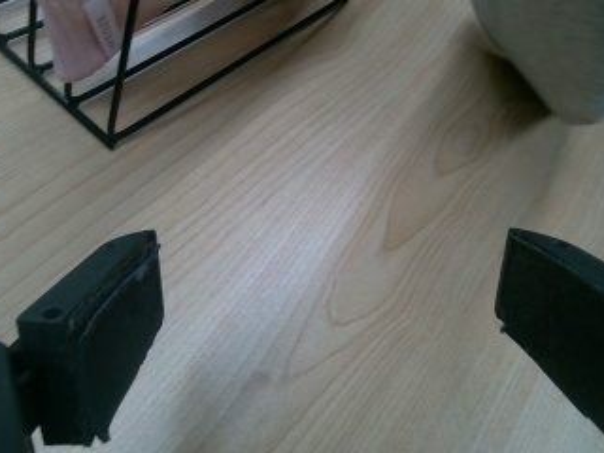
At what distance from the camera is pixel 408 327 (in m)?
0.167

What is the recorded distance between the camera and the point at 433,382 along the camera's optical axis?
158 millimetres

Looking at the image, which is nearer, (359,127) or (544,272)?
(544,272)

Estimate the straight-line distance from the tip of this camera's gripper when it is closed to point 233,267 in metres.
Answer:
0.065

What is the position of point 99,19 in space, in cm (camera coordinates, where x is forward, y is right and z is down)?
(16.4, -8.3, -8.5)

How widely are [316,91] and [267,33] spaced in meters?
0.056

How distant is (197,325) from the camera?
155 millimetres

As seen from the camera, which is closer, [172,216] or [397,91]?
[172,216]

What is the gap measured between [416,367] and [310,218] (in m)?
0.076

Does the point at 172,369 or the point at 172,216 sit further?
the point at 172,216

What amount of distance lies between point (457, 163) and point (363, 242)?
7.5 centimetres

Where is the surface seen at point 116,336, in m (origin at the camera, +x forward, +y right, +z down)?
(0.074, -0.034, 0.020)

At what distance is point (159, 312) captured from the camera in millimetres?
95

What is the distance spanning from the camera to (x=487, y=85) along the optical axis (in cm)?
25.3

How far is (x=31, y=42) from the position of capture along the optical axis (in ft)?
0.646

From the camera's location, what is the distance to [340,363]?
0.156m

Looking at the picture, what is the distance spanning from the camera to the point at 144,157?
7.46 inches

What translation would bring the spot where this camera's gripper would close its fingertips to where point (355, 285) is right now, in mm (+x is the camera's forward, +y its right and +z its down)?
(59, 17, 17)

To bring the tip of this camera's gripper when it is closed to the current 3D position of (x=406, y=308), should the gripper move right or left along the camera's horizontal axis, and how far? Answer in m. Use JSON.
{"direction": "right", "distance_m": 0.038}

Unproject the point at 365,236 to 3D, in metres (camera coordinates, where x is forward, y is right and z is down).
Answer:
(0.186, 0.028, 0.005)

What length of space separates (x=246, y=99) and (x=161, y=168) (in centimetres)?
6.2

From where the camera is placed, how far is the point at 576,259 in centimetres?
8.0

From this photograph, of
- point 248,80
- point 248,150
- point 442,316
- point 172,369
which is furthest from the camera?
point 248,80

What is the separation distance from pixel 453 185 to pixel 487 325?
0.071 metres

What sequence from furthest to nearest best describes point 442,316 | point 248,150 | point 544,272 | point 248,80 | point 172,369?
point 248,80 > point 248,150 > point 442,316 > point 172,369 > point 544,272

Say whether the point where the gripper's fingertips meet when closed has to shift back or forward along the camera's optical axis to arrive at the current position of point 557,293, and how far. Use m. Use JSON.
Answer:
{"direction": "back", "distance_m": 0.033}

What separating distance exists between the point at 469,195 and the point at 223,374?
0.144 metres
